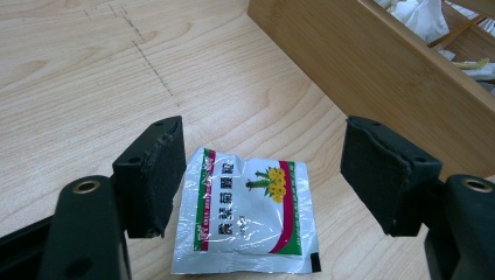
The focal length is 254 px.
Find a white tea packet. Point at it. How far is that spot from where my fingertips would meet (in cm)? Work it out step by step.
Where the fingertips would meet: pixel (269, 157), depth ≈ 11.4 cm
White tea packet: pixel (251, 215), depth ≈ 14.3 cm
Forward = object depth - fingertip depth = 14.3 - 11.4 = 2.9 cm
Right of the fingertips ≈ -0.7 cm
Down from the fingertips ≈ 3.5 cm
Distance = √(forward² + right² + down²) = √(2.9² + (-0.7)² + 3.5²) = 4.6 cm
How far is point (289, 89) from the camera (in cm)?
21.3
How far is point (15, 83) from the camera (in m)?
0.16
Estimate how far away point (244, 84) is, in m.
0.20
